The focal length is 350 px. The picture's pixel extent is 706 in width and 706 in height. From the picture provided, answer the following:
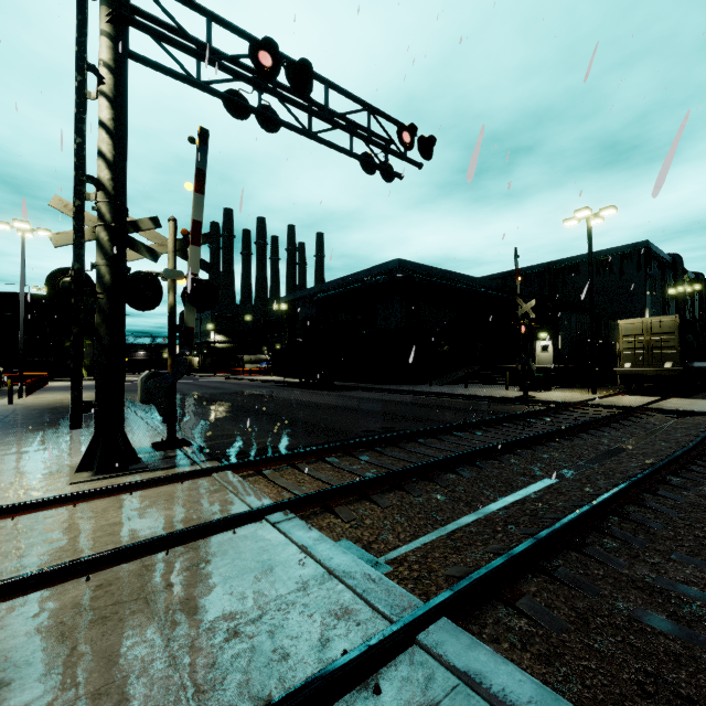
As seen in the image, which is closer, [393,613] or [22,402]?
[393,613]

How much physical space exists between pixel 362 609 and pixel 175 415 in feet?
22.1

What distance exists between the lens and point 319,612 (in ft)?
8.49

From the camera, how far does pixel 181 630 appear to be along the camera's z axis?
7.97 feet

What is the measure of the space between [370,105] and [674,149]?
10.4 metres

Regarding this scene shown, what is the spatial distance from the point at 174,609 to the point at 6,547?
7.74ft

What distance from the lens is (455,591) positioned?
2.60m

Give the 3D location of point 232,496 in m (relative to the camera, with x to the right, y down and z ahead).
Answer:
(-1.67, 1.99, 4.87)

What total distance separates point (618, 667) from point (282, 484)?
445 centimetres

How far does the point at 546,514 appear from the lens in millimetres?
4566

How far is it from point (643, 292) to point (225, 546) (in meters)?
52.1

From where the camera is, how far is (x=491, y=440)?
8.99 metres

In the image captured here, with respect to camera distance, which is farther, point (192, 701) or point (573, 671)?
point (573, 671)

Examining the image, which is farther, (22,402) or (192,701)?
(22,402)

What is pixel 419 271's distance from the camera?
3144 cm

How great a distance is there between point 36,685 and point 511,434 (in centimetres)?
985

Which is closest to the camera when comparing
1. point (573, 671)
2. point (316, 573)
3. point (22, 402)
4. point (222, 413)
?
point (573, 671)

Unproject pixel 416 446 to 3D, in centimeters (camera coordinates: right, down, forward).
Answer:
(151, 222, 841)

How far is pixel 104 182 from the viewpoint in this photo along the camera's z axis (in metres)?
6.00

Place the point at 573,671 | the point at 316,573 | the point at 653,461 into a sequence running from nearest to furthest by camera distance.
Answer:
the point at 573,671 < the point at 316,573 < the point at 653,461

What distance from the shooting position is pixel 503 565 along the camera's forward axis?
298cm

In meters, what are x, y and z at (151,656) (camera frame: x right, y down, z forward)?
(-1.26, 1.90, 2.21)

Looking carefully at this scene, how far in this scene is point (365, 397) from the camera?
21531 mm
